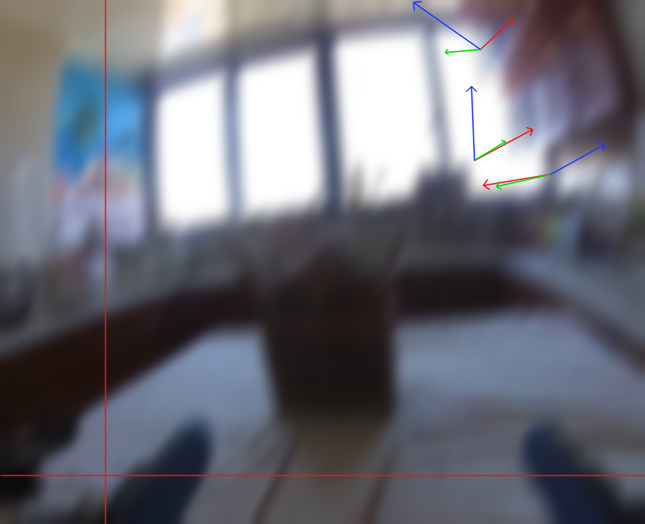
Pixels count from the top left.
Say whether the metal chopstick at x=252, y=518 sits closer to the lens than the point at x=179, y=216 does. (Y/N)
Y

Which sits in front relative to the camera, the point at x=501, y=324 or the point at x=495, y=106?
I'd say the point at x=501, y=324.

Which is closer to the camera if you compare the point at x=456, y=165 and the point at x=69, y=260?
The point at x=69, y=260 is closest.

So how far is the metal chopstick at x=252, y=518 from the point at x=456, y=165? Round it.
Straight line: 214 centimeters.

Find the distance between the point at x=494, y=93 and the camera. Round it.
Depth: 189 centimeters.

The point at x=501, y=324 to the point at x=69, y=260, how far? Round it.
144 centimeters or so.

